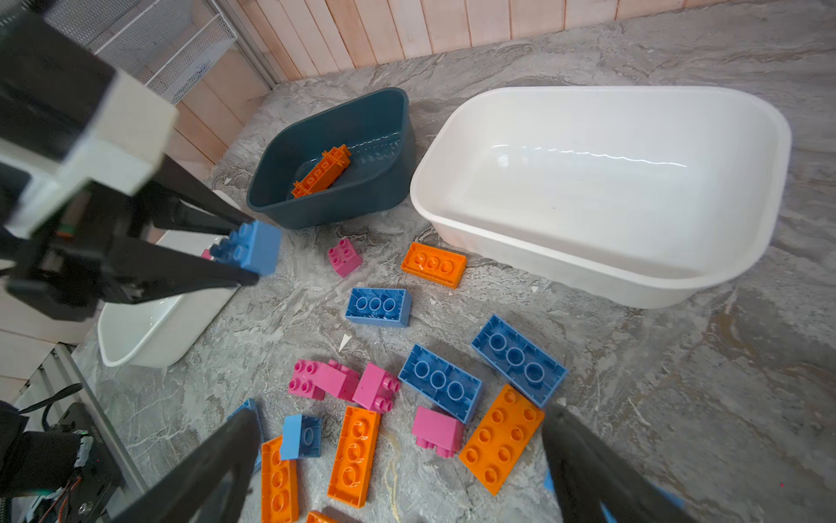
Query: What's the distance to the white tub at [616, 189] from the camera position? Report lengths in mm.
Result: 271mm.
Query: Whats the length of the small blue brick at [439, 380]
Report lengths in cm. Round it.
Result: It comes to about 7cm.
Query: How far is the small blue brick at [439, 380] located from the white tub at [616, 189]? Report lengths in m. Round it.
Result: They're about 0.23m apart.
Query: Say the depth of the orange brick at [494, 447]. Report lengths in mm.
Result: 212mm from the camera.
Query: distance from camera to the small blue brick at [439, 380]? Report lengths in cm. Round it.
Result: Estimated at 24cm.
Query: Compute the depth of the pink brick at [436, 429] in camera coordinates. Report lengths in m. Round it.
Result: 0.21m, roughly.
